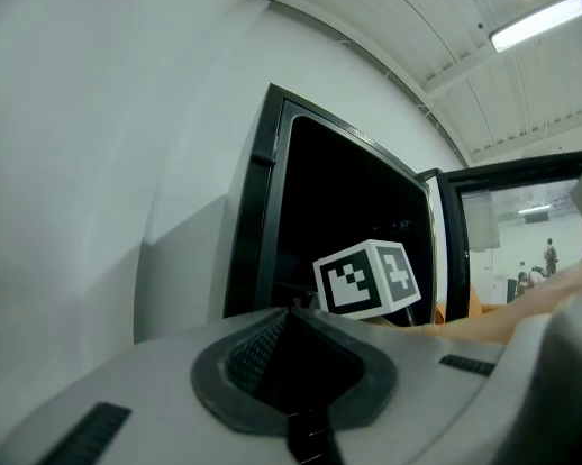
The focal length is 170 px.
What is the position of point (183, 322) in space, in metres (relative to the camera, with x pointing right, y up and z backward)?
(-0.279, -0.241, -0.372)

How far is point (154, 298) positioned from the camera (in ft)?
1.144

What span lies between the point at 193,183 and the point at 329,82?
95.2 cm

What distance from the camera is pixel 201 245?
0.422 metres

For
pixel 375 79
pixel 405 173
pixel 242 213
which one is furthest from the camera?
pixel 375 79

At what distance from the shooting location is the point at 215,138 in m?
0.464

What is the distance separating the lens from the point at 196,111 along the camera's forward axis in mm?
412

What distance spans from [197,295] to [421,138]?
80.33 inches

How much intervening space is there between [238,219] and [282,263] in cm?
34.9

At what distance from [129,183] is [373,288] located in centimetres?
49.9

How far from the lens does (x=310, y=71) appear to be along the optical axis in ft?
2.360

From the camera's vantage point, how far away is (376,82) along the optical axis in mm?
1083

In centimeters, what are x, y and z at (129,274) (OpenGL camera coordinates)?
(-34.5, -9.5, -27.5)

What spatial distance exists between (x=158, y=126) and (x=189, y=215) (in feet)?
0.857

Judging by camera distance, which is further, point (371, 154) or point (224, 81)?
point (224, 81)

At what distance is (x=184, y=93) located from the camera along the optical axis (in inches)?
14.57

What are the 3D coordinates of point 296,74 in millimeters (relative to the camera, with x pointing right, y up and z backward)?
(33, 798, -664)

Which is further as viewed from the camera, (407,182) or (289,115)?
(407,182)

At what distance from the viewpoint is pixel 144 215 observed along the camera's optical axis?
12.03 inches

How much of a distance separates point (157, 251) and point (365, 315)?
471mm

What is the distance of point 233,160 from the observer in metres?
0.485

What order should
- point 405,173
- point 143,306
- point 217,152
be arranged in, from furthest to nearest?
point 217,152
point 143,306
point 405,173

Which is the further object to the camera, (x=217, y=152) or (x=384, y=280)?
(x=217, y=152)
